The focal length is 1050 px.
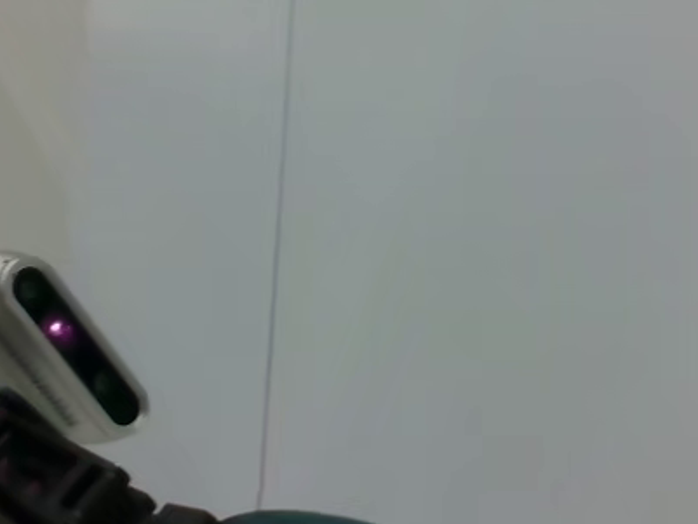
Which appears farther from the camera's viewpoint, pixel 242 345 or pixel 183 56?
pixel 183 56

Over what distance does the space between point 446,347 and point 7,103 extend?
0.814m

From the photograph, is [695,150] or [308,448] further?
[308,448]

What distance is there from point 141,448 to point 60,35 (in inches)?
21.19

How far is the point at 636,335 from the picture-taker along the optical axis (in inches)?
23.86

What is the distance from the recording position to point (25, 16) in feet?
4.322

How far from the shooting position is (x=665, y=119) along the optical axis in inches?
24.40

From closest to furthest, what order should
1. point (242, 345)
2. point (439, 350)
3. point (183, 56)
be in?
point (439, 350)
point (242, 345)
point (183, 56)

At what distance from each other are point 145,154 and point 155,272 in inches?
5.09

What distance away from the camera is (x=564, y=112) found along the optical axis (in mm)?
673

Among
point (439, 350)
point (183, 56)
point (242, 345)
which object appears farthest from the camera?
point (183, 56)

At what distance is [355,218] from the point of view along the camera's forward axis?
31.35 inches

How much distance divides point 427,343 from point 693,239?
0.199 m

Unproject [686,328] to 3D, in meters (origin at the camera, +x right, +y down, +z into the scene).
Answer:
(0.186, 0.037, 0.585)

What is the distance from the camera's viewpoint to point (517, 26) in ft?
2.346

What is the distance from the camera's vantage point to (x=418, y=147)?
761 mm

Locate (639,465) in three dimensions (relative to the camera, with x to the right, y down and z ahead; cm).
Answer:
(16.2, 11.4, 58.9)

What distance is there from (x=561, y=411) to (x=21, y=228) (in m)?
0.775

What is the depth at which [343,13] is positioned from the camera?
85.3 centimetres

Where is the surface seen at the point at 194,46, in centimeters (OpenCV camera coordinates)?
(-14.7, -20.4, 100.7)

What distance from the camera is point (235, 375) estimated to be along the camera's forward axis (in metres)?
0.865

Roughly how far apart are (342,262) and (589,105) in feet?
0.744
